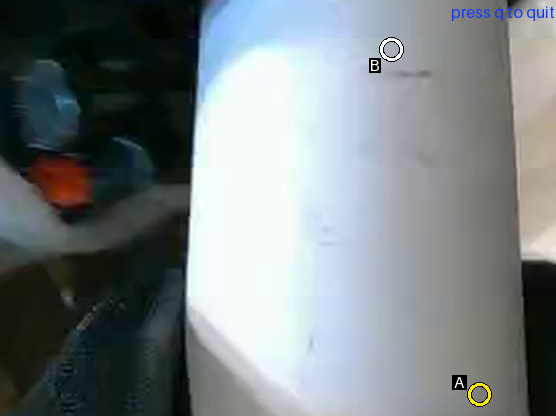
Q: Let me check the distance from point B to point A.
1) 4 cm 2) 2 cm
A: 1) 4 cm
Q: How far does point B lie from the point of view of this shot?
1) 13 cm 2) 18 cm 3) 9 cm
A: 3) 9 cm
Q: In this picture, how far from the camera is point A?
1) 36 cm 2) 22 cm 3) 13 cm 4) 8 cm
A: 4) 8 cm
